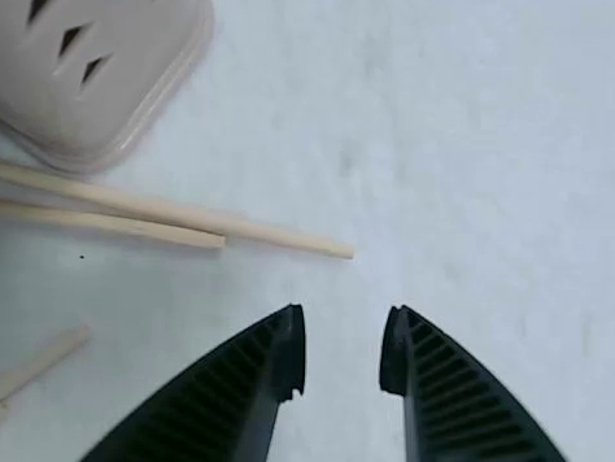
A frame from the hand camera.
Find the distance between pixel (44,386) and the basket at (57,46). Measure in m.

The distance is about 0.103 m.

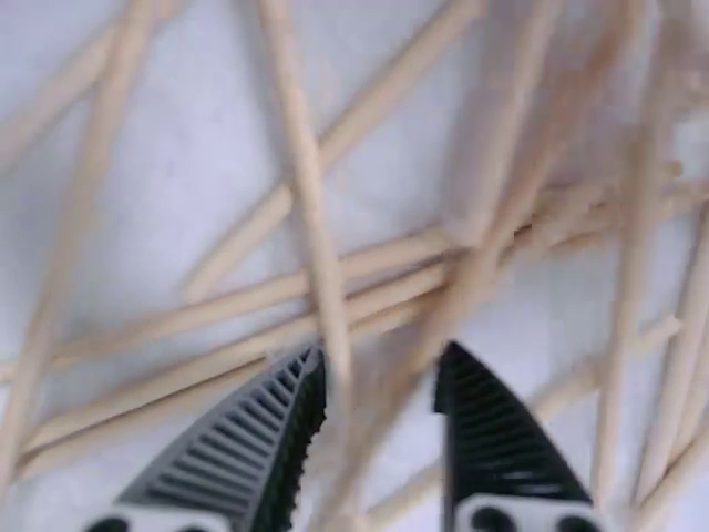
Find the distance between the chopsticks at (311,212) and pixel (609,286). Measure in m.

The distance is about 0.077 m.

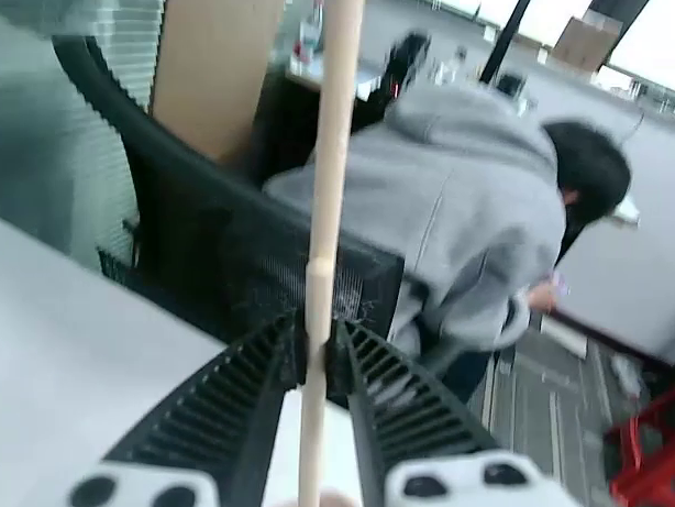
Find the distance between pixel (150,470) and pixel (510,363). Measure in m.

The distance is about 1.924 m.

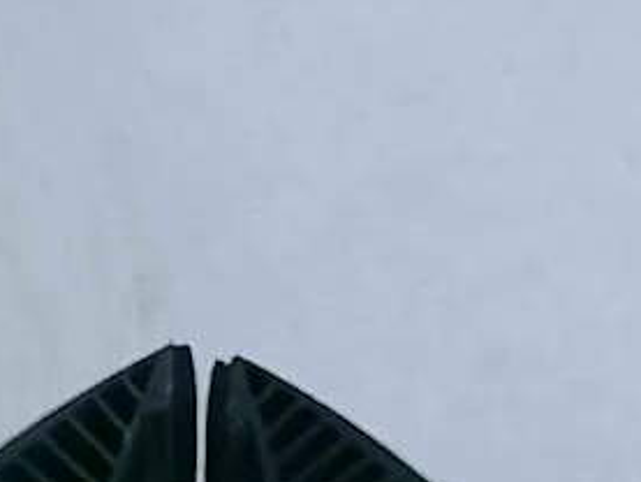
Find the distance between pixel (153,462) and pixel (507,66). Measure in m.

The distance is about 0.215 m.

